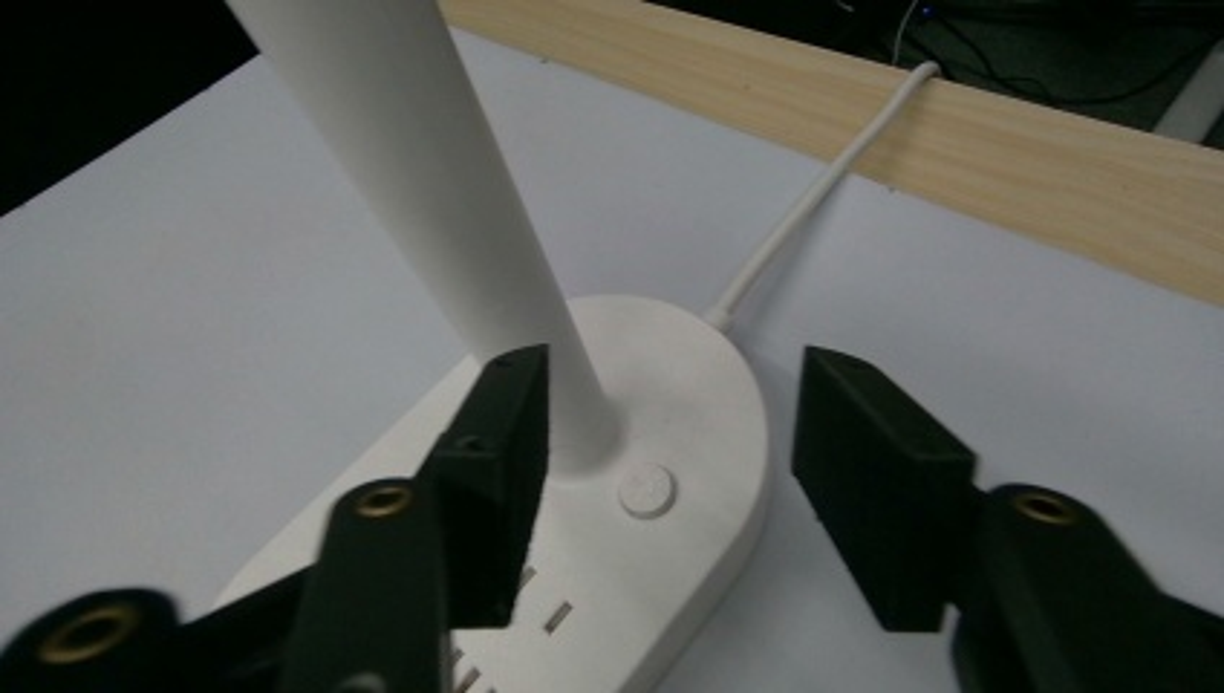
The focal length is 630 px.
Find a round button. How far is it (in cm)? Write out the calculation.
Position in the image: (645, 489)
Endpoints: (619, 490), (674, 490)
Apparent size = 674 - 619 = 55 px
Actual size: about 1.4 cm
Distance = focal length * actual size / apparent size = 630 * 1.4 / 55 = 16.0 cm
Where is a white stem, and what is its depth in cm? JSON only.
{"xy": [434, 203], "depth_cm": 9.3}
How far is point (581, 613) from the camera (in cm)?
14.5
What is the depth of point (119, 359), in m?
0.28
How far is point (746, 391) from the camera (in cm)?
16.9
